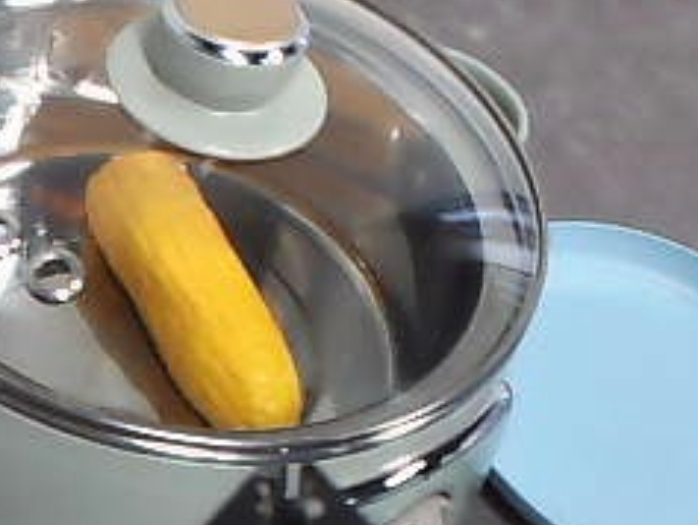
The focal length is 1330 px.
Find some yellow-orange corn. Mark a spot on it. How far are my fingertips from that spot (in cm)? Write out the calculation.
Where the fingertips would meet: pixel (286, 507), depth ≈ 13.3 cm
Yellow-orange corn: pixel (189, 290), depth ≈ 45.4 cm
Forward = object depth - fingertip depth = 45.4 - 13.3 = 32.1 cm
Right of the fingertips ≈ -3.3 cm
Down from the fingertips ≈ -0.9 cm
Total distance = sqrt(forward^2 + right^2 + down^2) = sqrt(32.1^2 + (-3.3)^2 + (-0.9)^2) = 32.3 cm
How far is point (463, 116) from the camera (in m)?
0.486
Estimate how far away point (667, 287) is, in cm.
64.5
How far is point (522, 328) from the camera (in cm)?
41.5
